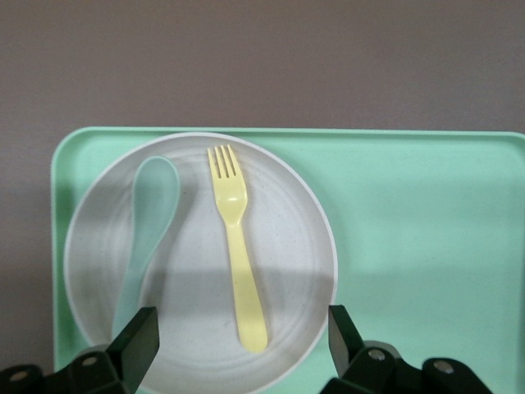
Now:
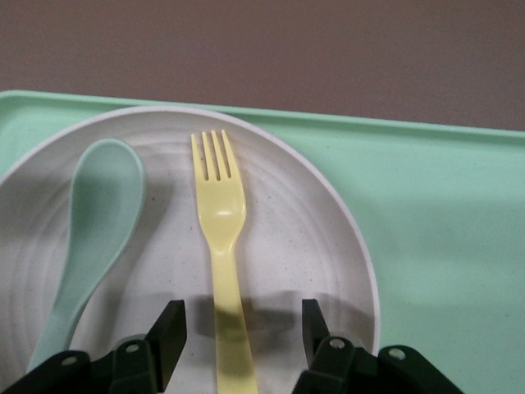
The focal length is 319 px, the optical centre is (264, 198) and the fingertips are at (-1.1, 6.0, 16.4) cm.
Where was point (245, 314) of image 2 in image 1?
[251, 267]
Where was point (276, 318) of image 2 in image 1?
[273, 268]
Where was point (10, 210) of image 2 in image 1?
[94, 207]
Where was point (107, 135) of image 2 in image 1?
[152, 153]
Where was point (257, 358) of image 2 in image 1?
[262, 297]
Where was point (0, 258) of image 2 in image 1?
[90, 239]
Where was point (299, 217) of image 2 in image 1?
[284, 199]
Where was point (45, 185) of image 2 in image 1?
[114, 189]
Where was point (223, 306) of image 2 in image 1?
[236, 261]
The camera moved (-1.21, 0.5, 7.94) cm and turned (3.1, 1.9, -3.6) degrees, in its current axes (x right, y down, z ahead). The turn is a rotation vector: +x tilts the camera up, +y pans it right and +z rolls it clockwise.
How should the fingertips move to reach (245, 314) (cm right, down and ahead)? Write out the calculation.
In image 1: (251, 267)
Lens distortion: small
Corrected for the turn = (251, 267) rotated by (-3.1, -1.9, 3.6) degrees = (235, 284)
Parallax in y = 284 - 314 = -30 px
Pixels from centre = 284 - 198 = 86 px
Depth = (focal length * move down - pixels from centre * move ahead) / parallax = (319 * 0.5 - 86 * 7.94) / (-30) = (159.5 - 682.84) / (-30) = -523.34 / (-30) = 17.4 cm
Right of the camera = (x - centre x) * depth / focal length = (245 - 264) * 17.4 / 319 = -1.0 cm
Down from the camera = (y - centre y) * depth / focal length = (314 - 198) * 17.4 / 319 = 6.3 cm
Offset = (right, down, depth) - fingertips = (-1.0, 6.3, 17.4) - (-1.1, 6.0, 16.4) = (0.1, 0.3, 1.0) cm
Between the fingers? maybe
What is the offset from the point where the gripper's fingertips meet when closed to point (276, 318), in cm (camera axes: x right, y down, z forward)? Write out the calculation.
In image 1: (273, 268)
Lens distortion: small
Corrected for the turn = (273, 268) rotated by (-3.1, -1.9, 3.6) degrees = (257, 286)
Parallax in y = 286 - 318 = -32 px
Pixels from centre = 286 - 198 = 88 px
Depth = (focal length * move down - pixels from centre * move ahead) / parallax = (319 * 0.5 - 88 * 7.94) / (-32) = (159.5 - 698.72) / (-32) = -539.22 / (-32) = 16.9 cm
Right of the camera = (x - centre x) * depth / focal length = (276 - 264) * 16.9 / 319 = 0.6 cm
Down from the camera = (y - centre y) * depth / focal length = (318 - 198) * 16.9 / 319 = 6.4 cm
Offset = (right, down, depth) - fingertips = (0.6, 6.4, 16.9) - (-1.1, 6.0, 16.4) = (1.7, 0.4, 0.5) cm
Between the fingers? yes
